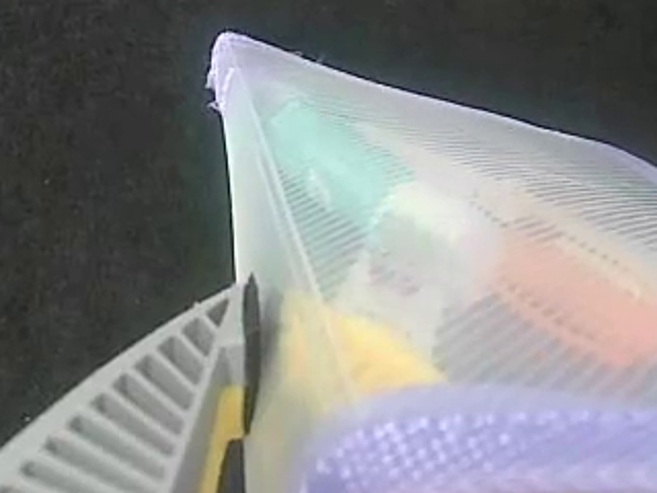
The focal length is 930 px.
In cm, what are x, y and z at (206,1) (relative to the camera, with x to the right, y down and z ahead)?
(-3.6, -7.3, 27.4)

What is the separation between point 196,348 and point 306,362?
1.7cm

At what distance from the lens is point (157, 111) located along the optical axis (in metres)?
0.276

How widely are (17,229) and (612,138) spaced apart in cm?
18.4

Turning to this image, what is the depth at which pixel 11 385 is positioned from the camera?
279mm

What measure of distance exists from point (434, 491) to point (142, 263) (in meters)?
0.200

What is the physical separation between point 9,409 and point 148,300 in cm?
5.0

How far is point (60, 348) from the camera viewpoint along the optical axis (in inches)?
11.01

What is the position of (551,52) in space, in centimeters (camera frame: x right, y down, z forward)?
(7.0, -6.1, 28.9)

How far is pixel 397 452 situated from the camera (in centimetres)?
9.4

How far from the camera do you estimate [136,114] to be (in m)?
0.275

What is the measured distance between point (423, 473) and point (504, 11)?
21.9 cm

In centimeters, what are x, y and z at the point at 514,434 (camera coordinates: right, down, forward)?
(1.9, 1.9, 9.7)

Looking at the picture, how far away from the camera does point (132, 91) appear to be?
0.899 feet

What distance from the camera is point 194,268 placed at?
282mm

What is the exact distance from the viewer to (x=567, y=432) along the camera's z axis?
0.329ft

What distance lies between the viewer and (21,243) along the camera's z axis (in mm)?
275

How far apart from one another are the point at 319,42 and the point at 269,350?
16.1cm
